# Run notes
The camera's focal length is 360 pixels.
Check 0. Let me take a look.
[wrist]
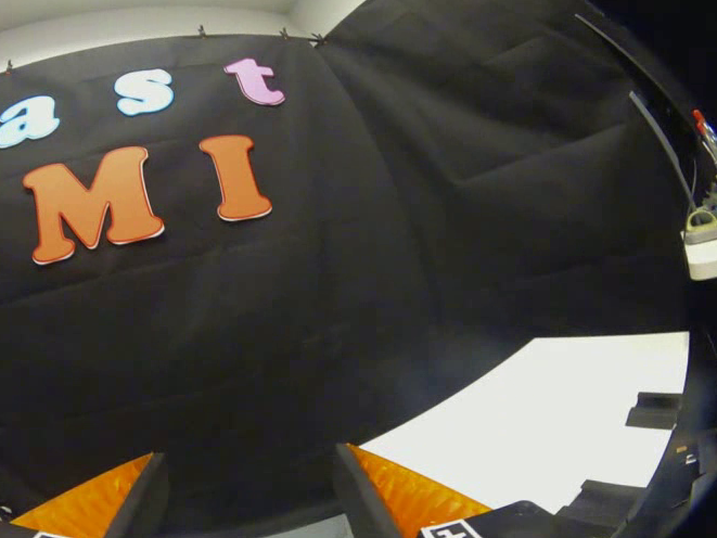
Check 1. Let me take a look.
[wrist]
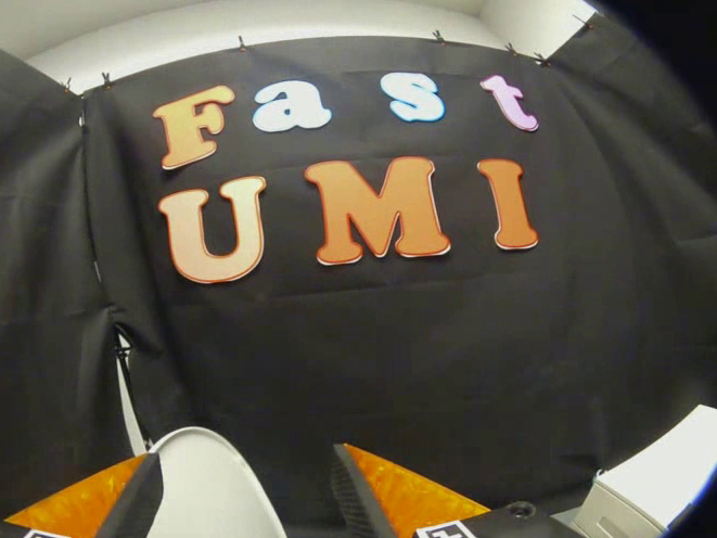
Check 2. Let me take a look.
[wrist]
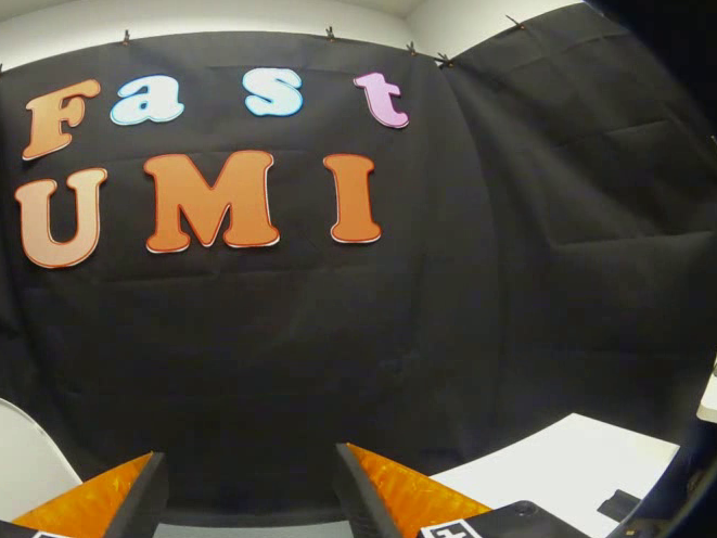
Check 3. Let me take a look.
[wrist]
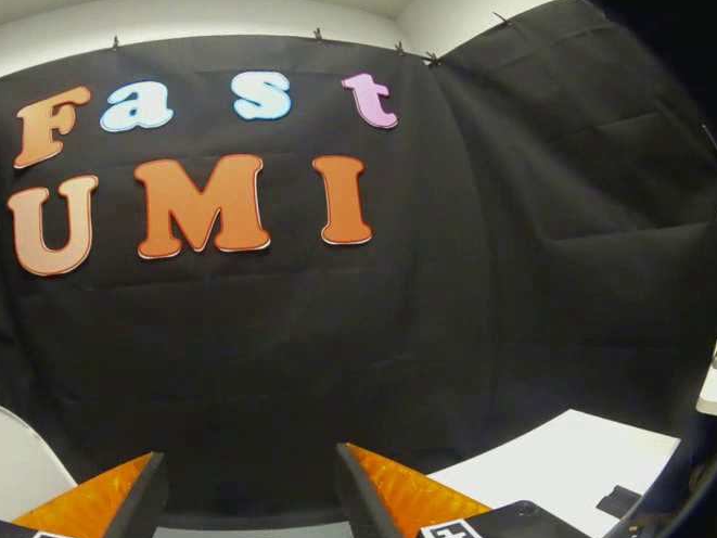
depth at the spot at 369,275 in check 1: 103.0 cm
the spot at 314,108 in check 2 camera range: 114.0 cm
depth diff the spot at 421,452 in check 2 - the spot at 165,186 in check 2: 26.4 cm
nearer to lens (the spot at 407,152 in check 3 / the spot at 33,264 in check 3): the spot at 33,264 in check 3
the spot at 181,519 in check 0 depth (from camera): 78.6 cm
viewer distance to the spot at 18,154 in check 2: 73.9 cm
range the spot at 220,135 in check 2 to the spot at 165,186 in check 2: 25.9 cm
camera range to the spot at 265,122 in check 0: 113.4 cm
